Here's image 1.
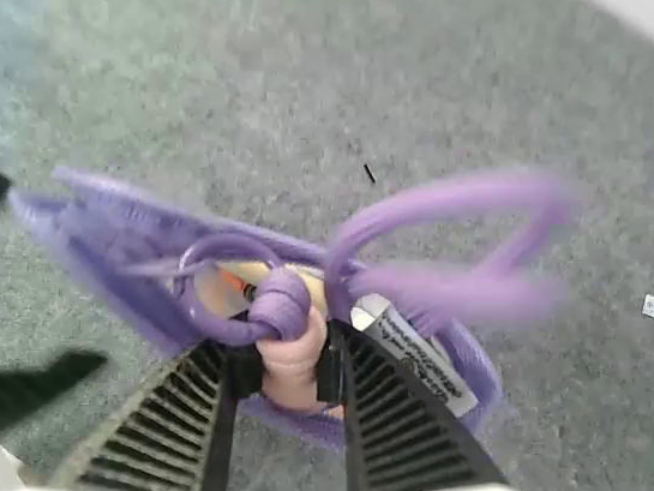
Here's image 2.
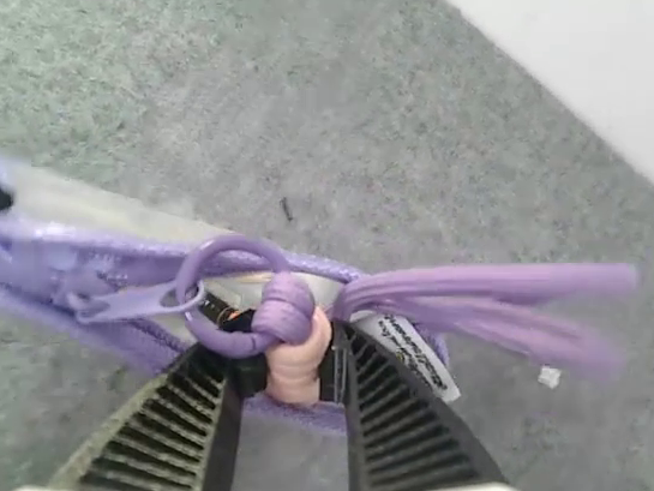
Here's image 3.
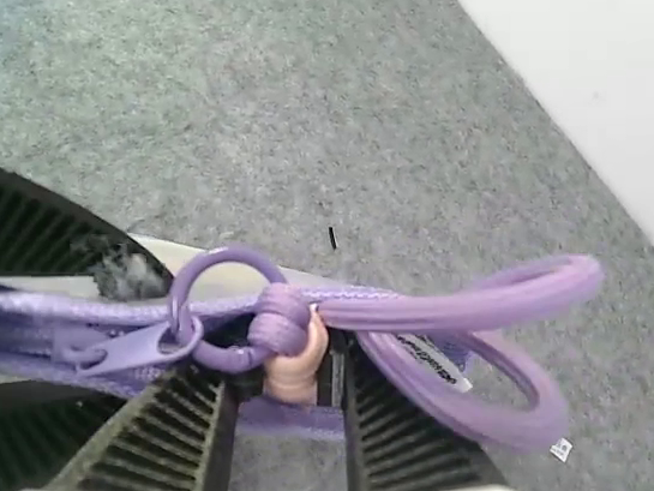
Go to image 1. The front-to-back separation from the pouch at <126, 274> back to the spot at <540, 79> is 276 millimetres.
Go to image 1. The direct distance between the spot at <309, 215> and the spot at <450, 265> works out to 98 millimetres.
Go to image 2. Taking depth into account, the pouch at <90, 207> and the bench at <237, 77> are 134 millimetres apart.
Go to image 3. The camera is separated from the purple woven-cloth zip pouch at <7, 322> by 109 millimetres.
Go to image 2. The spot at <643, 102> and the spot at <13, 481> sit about 463 millimetres from each other.
